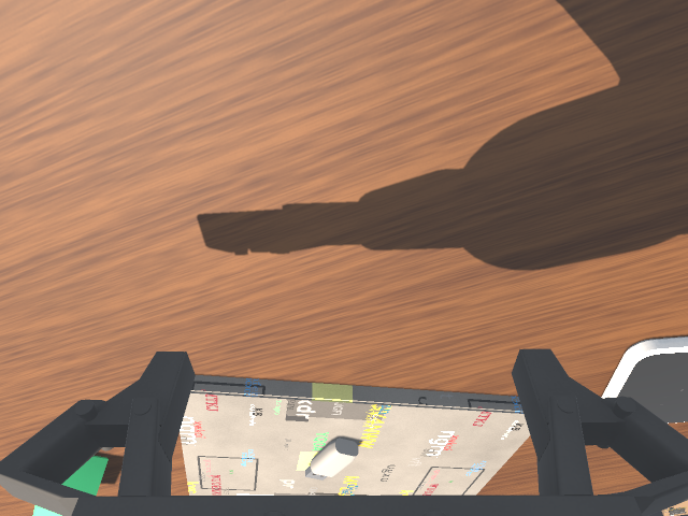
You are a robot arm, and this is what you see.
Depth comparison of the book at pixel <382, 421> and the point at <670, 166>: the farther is the book at pixel <382, 421>.
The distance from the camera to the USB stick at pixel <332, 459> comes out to 26.4 cm.
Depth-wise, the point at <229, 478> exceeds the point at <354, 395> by 5.8 cm.
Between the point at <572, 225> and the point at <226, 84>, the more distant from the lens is the point at <572, 225>.
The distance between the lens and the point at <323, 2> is 12.3 cm.
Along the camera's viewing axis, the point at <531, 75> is 13.7 cm out.
